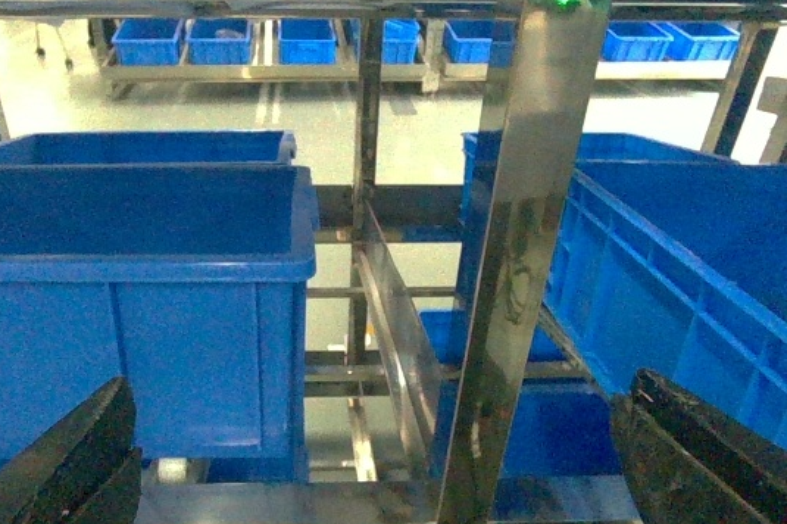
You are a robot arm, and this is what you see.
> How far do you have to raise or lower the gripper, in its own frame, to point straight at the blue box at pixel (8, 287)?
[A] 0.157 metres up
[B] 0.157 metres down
[B] 0.157 metres down
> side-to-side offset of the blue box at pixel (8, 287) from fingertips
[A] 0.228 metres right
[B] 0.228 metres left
[B] 0.228 metres left
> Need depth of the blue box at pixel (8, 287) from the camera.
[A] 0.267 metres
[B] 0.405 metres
[B] 0.405 metres
